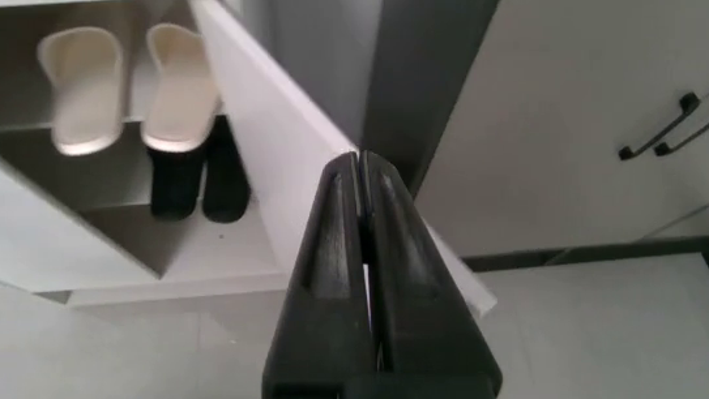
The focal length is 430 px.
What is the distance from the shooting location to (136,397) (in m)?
0.973

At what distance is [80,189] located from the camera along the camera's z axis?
28.42 inches

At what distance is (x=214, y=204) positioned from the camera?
71.7 cm

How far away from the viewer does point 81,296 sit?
100.6cm

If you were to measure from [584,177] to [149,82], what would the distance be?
25.13 inches

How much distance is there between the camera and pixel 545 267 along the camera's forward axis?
3.734 ft

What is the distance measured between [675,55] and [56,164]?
0.901 m

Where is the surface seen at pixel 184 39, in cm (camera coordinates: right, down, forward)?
(-20.9, -19.7, 51.2)

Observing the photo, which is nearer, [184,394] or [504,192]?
[504,192]

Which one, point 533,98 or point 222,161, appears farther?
point 222,161

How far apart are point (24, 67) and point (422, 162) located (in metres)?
0.524

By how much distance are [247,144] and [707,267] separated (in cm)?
126.2

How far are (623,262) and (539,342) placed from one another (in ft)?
1.045

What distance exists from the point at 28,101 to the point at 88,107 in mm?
87

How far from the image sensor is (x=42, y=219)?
1.886 ft

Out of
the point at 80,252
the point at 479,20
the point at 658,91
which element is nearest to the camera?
the point at 479,20

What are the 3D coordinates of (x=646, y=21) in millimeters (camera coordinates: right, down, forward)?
(259, -159, 394)

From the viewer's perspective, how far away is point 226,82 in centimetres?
36.4

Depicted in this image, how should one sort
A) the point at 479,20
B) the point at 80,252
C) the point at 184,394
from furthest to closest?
the point at 184,394 > the point at 80,252 > the point at 479,20

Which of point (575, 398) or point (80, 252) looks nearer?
point (80, 252)

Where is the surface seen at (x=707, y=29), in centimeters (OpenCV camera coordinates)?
(32.9, -16.0, 41.9)

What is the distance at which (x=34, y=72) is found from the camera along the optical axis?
0.520 meters

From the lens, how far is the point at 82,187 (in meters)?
0.724
